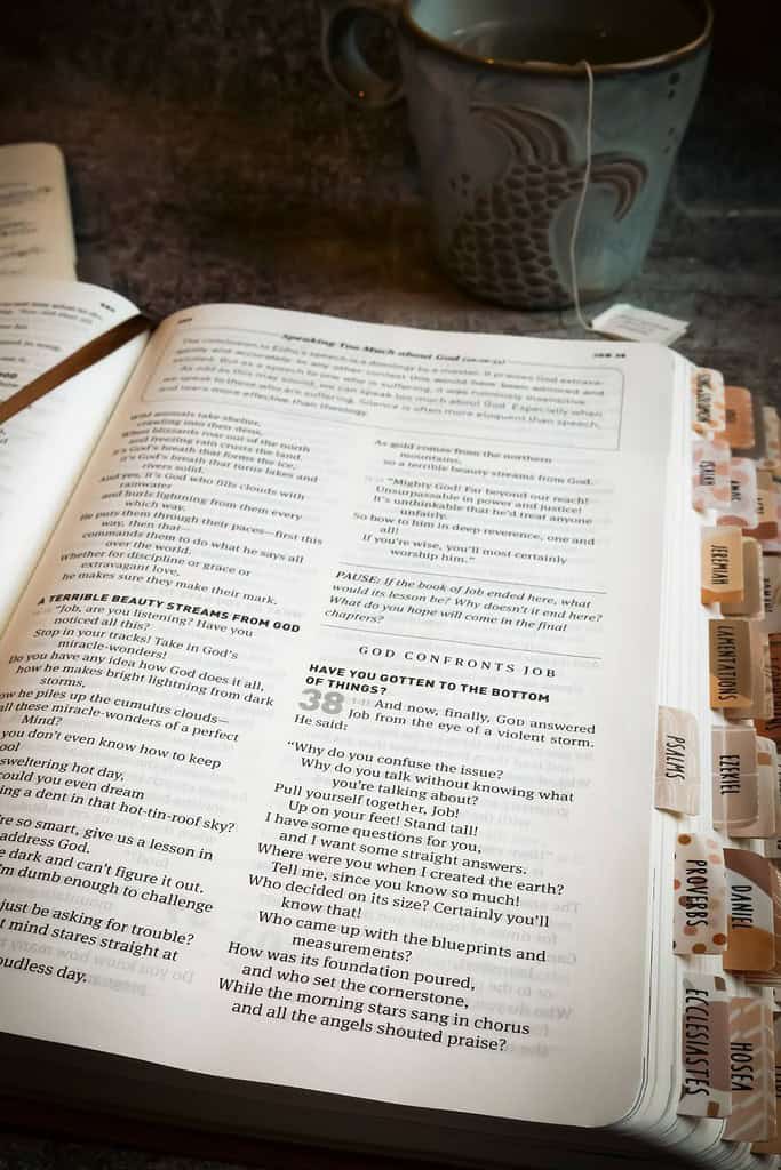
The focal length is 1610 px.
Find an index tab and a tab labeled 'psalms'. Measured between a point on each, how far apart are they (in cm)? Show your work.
Index tab: at (704, 1047), depth ≈ 31.4 cm
Tab labeled 'psalms': at (677, 762), depth ≈ 34.6 cm
Gap across the image ≈ 5.2 cm
Depth gap = 34.6 − 31.4 = 3.2 cm
Total distance = √(gap across the image² + depth gap²) = √(5.2² + 3.2²) = 6.1 cm
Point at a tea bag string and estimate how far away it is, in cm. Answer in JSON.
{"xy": [583, 192], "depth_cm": 44.1}
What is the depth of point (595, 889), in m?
0.330
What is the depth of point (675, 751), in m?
0.348
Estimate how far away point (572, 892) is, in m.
0.329
